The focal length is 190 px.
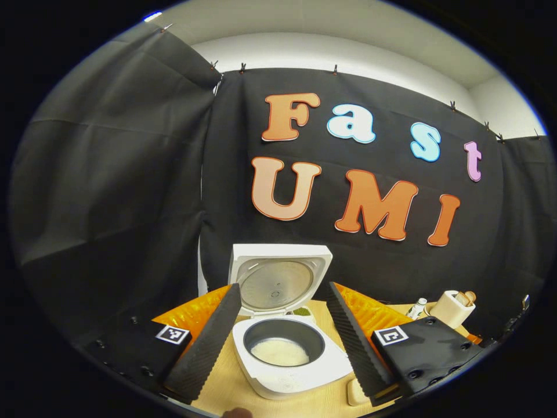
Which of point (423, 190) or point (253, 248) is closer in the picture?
point (253, 248)

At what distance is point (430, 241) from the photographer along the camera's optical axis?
694mm

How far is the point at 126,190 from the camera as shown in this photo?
48.1 cm

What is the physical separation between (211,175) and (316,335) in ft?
2.984

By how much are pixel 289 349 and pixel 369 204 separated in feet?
2.348

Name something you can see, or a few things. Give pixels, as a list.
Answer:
- white rice cooker (289, 377)

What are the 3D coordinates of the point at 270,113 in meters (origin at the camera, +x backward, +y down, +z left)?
(-0.827, -0.549, 0.043)

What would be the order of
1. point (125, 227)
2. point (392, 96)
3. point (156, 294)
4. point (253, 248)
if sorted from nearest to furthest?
point (253, 248) → point (125, 227) → point (156, 294) → point (392, 96)

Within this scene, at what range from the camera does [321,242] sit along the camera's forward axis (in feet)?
2.720

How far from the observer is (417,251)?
71.4 centimetres

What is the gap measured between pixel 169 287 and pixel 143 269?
0.199 metres

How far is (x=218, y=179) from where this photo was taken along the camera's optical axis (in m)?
0.920

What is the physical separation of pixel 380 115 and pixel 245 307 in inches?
41.23

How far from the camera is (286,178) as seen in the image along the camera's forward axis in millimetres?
838

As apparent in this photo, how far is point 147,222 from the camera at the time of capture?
59.3 cm

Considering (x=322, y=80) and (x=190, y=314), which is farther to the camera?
(x=322, y=80)

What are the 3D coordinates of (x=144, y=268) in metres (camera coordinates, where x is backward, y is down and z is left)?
(-0.564, 0.267, 0.539)

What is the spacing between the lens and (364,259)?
78.3 centimetres
